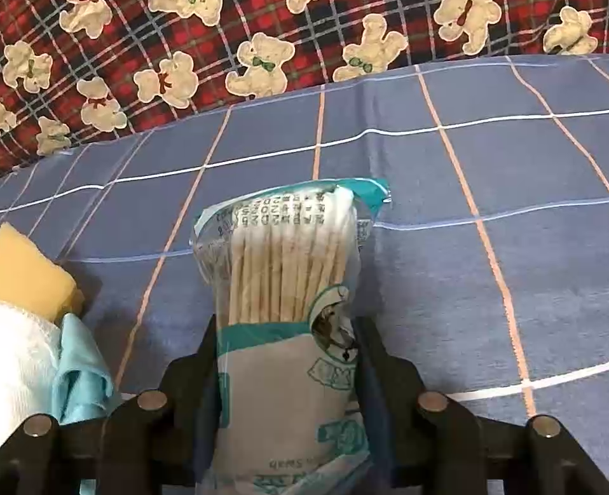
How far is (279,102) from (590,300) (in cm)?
29.0

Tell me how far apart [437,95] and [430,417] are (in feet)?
0.865

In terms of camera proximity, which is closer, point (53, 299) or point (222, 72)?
point (53, 299)

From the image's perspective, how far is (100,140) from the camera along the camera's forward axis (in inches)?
15.80

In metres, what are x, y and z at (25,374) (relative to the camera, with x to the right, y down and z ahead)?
(-0.087, 0.042, 0.096)

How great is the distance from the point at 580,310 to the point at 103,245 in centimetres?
28.0

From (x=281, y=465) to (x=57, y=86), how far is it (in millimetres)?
424

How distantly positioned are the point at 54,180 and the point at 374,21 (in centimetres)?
35.9

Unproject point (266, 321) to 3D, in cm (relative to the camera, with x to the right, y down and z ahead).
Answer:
(-0.9, 1.9, 9.7)

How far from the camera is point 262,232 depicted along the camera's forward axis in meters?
0.110

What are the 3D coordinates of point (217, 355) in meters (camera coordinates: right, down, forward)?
(-0.023, 0.028, 0.098)

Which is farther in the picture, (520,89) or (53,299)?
(520,89)

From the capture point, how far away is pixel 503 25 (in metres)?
0.281

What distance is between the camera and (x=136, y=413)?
0.072m

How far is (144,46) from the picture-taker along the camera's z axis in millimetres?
316

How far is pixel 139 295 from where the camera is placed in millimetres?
202

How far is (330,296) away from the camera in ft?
0.330

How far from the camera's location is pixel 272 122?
31.0 centimetres

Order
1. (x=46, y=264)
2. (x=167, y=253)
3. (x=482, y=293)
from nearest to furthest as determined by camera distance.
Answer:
1. (x=482, y=293)
2. (x=46, y=264)
3. (x=167, y=253)

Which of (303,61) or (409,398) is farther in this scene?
(303,61)

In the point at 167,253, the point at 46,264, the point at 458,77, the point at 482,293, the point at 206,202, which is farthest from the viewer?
the point at 458,77

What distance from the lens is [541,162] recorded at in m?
0.198

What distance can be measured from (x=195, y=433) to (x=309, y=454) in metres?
0.030
